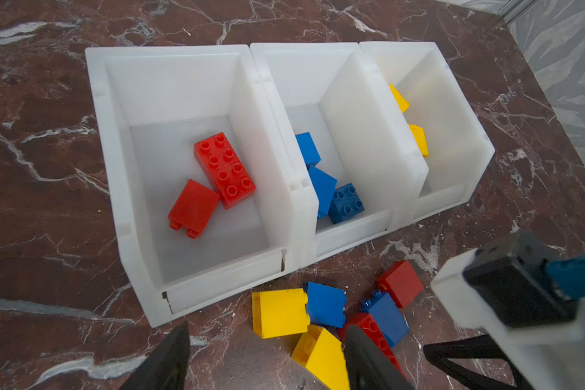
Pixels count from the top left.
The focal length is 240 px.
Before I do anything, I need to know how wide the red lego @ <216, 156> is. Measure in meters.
0.034 m
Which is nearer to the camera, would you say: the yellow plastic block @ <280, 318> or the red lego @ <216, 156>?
the yellow plastic block
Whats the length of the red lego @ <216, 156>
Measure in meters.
0.064 m
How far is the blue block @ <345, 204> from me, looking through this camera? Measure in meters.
0.253 m
